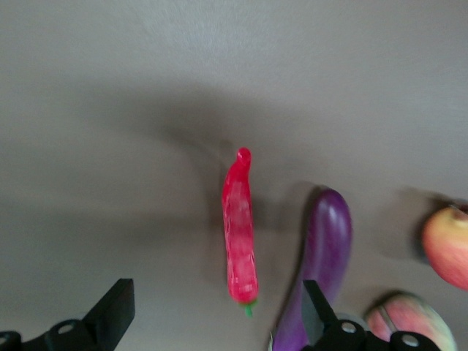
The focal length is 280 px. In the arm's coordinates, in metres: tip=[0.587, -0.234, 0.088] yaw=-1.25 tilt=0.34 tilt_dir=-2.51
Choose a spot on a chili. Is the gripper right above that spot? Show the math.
Chili: pixel (240, 230)
Spot straight below the gripper: (212, 204)
Offset right in the picture: about 0.023 m
Offset up in the picture: about -0.014 m
Picture right, in the arm's axes = (cos(yaw), sin(yaw)) = (cos(-1.25), sin(-1.25)) = (0.315, -0.949)
Picture up, in the arm's axes = (-sin(yaw), cos(yaw)) = (0.949, 0.315)
Move = offset right * picture right + offset up * picture up = 0.023 * (0.315, -0.949) + (-0.014) * (0.949, 0.315) = (-0.006, -0.026) m
New position = tip + move = (0.587, -0.234) + (-0.006, -0.026) = (0.581, -0.260) m
Length of the move = sqrt((-0.006)^2 + (-0.026)^2) = 0.027 m
Lined up (within 0.02 m)? 0.027 >= 0.02, so no
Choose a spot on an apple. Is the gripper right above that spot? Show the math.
Apple: pixel (447, 245)
Spot straight below the gripper: (212, 204)
Offset right in the picture: about 0.209 m
Offset up in the picture: about -0.039 m
Picture right, in the arm's axes = (cos(yaw), sin(yaw)) = (cos(-1.25), sin(-1.25)) = (0.315, -0.949)
Picture up, in the arm's axes = (-sin(yaw), cos(yaw)) = (0.949, 0.315)
Move = offset right * picture right + offset up * picture up = 0.209 * (0.315, -0.949) + (-0.039) * (0.949, 0.315) = (0.029, -0.211) m
New position = tip + move = (0.587, -0.234) + (0.029, -0.211) = (0.616, -0.445) m
Length of the move = sqrt(0.029^2 + (-0.211)^2) = 0.213 m
Lined up (within 0.02 m)? 0.213 >= 0.02, so no
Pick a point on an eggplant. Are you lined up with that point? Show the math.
Eggplant: pixel (322, 263)
Spot straight below the gripper: (212, 204)
Offset right in the picture: about 0.095 m
Offset up in the picture: about -0.051 m
Picture right, in the arm's axes = (cos(yaw), sin(yaw)) = (cos(-1.25), sin(-1.25)) = (0.315, -0.949)
Picture up, in the arm's axes = (-sin(yaw), cos(yaw)) = (0.949, 0.315)
Move = offset right * picture right + offset up * picture up = 0.095 * (0.315, -0.949) + (-0.051) * (0.949, 0.315) = (-0.018, -0.106) m
New position = tip + move = (0.587, -0.234) + (-0.018, -0.106) = (0.569, -0.340) m
Length of the move = sqrt((-0.018)^2 + (-0.106)^2) = 0.108 m
Lined up (within 0.02 m)? 0.108 >= 0.02, so no
